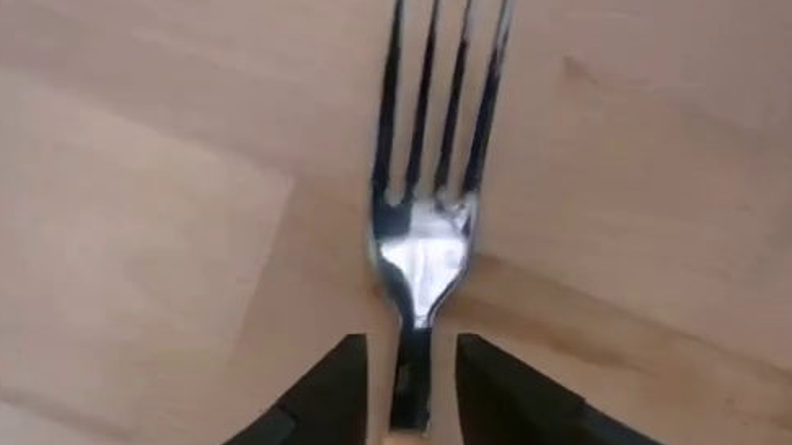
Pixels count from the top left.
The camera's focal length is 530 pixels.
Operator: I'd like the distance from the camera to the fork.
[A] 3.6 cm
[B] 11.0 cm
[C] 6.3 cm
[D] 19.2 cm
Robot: B
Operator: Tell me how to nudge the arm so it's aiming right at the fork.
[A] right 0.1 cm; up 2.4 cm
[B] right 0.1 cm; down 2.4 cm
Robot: A
